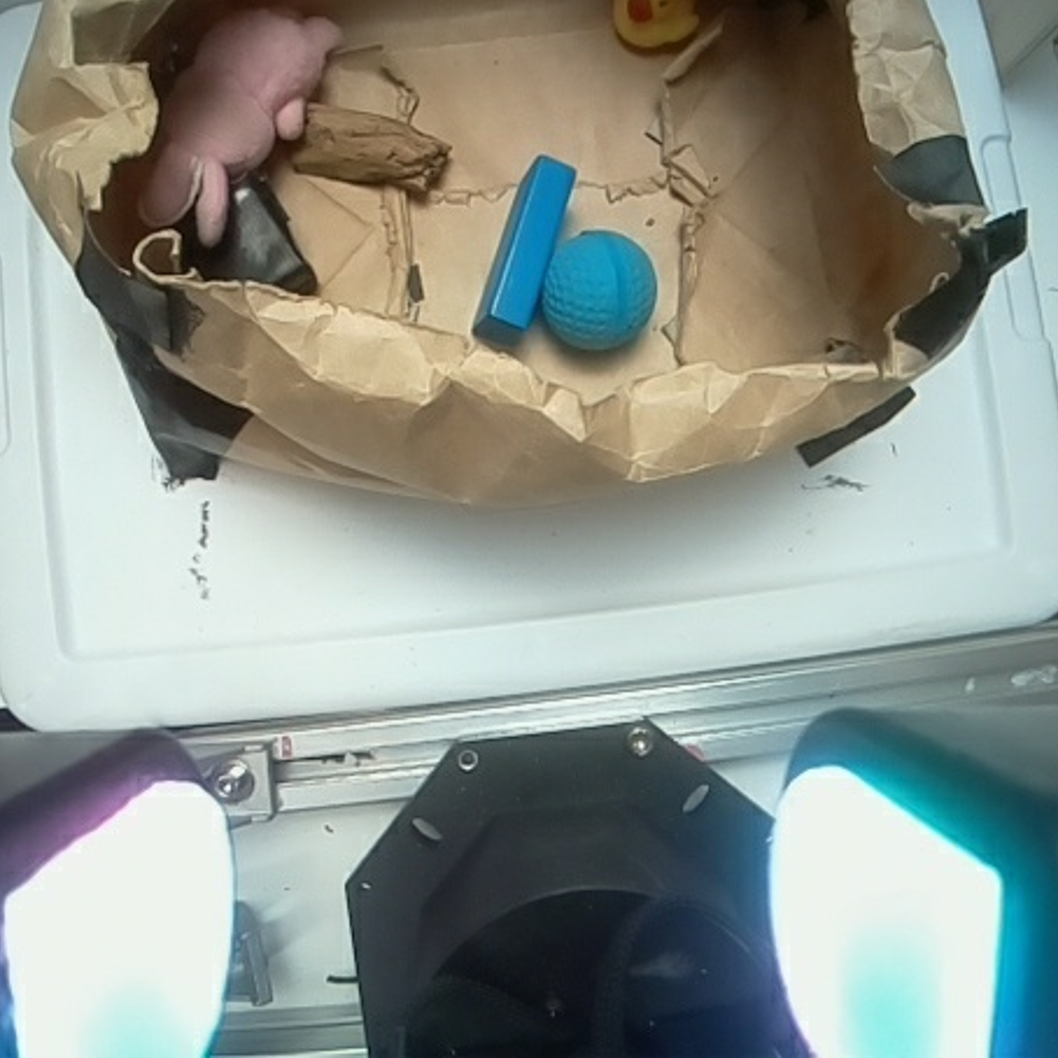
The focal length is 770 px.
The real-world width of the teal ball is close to 1.5 inches.
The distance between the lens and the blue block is 10.3 inches.
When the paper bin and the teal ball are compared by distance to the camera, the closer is the paper bin.
